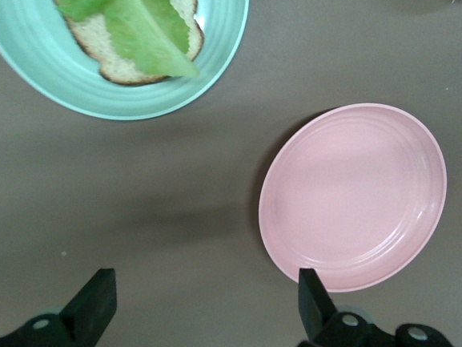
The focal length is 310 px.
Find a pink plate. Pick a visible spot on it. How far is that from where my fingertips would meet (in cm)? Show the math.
Where the fingertips would meet: pixel (208, 275), depth ≈ 16.4 cm
Pink plate: pixel (353, 197), depth ≈ 32.5 cm
Forward = object depth − fingertip depth = 32.5 − 16.4 = 16.1 cm
Right of the fingertips ≈ 14.3 cm
Down from the fingertips ≈ -2.1 cm
Total distance = √(forward² + right² + down²) = √(16.1² + 14.3² + (-2.1)²) = 21.6 cm
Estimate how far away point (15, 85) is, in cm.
25.8
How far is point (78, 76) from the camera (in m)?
0.25
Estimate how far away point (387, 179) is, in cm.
32.5
